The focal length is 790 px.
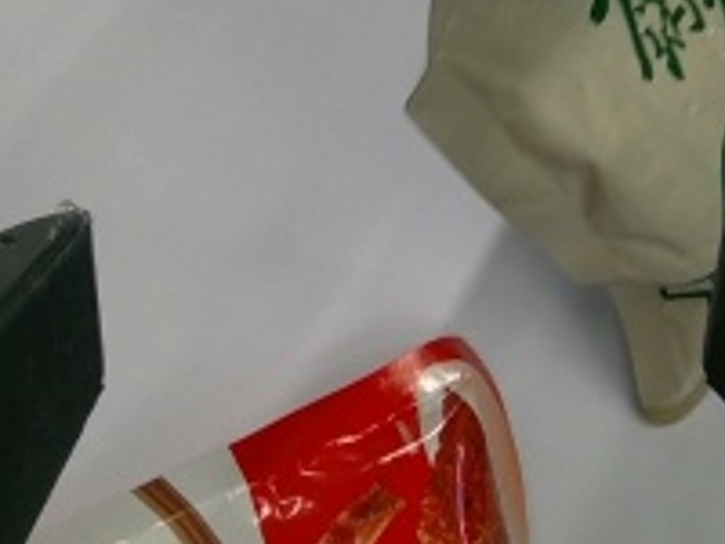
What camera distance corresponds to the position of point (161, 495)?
177mm

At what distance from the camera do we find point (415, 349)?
0.595 feet

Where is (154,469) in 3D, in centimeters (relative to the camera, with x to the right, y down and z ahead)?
(-5.0, 4.7, 18.8)

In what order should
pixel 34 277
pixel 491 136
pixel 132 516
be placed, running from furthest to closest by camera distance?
pixel 132 516 → pixel 491 136 → pixel 34 277

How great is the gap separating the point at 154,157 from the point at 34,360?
0.457 feet

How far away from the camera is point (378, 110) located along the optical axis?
217 mm

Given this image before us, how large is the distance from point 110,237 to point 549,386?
0.118m

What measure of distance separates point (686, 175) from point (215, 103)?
12.5 centimetres

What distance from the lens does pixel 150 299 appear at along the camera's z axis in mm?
200

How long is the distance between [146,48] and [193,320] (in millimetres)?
82

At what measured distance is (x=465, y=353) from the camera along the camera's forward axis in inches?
7.30

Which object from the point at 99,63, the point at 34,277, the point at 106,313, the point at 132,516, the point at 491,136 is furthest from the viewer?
the point at 99,63

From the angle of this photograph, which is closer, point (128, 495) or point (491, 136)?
point (491, 136)

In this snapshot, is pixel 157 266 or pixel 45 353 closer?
pixel 45 353

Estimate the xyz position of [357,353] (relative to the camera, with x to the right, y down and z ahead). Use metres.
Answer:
(-0.002, 0.020, 0.198)

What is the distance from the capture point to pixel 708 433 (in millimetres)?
194

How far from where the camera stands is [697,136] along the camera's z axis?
15.0 cm

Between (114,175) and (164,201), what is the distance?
16 mm

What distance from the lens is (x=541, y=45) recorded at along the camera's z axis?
0.418 ft

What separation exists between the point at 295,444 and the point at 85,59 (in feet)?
0.412

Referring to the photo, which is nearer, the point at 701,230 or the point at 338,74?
the point at 701,230

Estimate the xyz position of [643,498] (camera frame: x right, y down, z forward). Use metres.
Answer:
(0.064, 0.052, 0.190)

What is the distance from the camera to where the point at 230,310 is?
0.200 m
